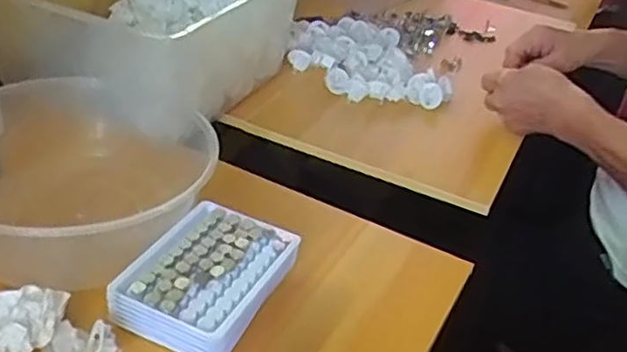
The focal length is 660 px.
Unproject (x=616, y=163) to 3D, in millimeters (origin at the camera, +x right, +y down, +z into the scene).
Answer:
(304, -12, 654)

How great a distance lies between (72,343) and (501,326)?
1.775ft

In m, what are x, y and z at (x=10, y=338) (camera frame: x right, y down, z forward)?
(-0.213, 0.114, 0.472)

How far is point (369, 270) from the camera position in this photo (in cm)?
61.4

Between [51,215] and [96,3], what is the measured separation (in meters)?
0.46

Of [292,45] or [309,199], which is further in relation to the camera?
[292,45]

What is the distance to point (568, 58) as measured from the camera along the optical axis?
870 mm

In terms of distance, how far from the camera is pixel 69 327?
48.9cm

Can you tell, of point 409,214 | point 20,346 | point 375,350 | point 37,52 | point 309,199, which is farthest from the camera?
point 409,214

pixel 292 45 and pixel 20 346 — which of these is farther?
pixel 292 45

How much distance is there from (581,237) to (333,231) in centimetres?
34.6

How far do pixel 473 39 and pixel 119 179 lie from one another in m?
0.65

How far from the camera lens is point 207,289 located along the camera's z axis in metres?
0.50

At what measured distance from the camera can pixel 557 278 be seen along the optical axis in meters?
0.81

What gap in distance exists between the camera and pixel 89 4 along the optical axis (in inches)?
38.17

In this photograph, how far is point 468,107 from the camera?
0.90 meters

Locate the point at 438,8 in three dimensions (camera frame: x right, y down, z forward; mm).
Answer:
(253, -339, 1331)

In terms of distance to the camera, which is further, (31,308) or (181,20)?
(181,20)

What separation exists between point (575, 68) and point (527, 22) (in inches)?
14.71

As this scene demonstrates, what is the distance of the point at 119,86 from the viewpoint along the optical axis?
2.284 ft

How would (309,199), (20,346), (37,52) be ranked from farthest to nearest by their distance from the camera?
(37,52)
(309,199)
(20,346)

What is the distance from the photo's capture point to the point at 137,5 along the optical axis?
2.928ft

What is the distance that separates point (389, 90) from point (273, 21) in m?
0.18
